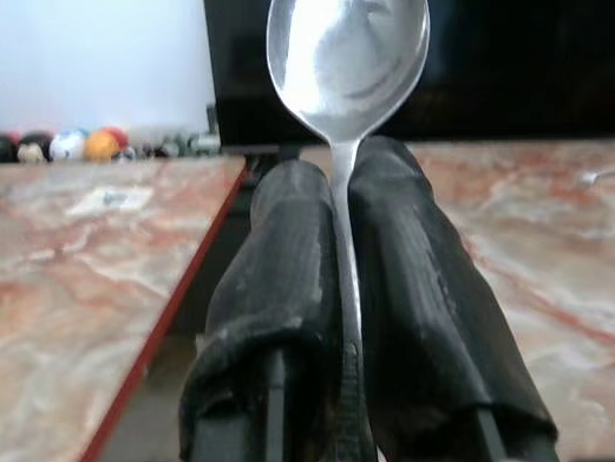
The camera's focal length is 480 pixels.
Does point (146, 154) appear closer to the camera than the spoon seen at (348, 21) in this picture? No
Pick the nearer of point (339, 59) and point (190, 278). point (339, 59)
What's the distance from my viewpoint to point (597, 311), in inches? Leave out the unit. 14.6
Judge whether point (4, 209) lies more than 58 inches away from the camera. No
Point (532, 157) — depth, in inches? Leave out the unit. 31.5
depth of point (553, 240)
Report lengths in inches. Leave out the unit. 19.4
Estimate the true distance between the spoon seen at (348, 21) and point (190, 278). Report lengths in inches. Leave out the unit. 14.6
